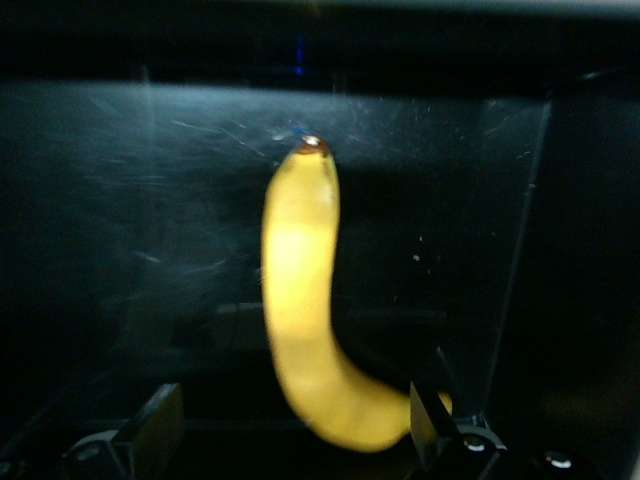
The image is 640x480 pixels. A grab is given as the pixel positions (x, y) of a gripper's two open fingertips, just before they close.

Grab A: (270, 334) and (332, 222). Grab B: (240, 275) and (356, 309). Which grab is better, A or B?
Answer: B

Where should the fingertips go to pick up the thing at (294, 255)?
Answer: [[254, 333], [351, 303]]

